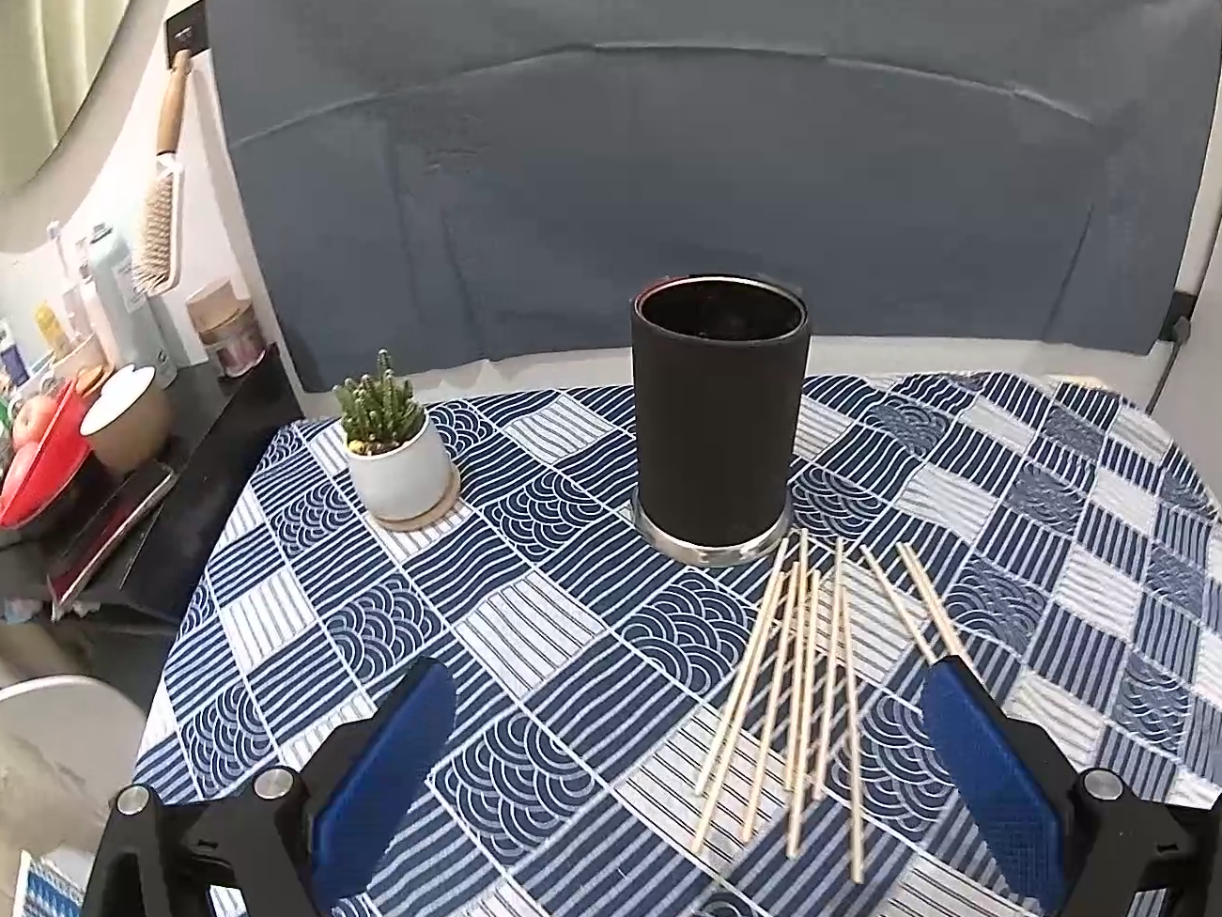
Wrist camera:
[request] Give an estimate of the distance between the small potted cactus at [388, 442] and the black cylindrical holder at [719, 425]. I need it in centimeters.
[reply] 24.2
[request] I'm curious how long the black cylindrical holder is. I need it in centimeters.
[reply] 19.9
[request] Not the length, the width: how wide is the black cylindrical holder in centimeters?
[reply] 10.0
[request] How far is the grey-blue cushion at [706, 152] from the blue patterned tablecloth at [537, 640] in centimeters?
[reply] 43.7
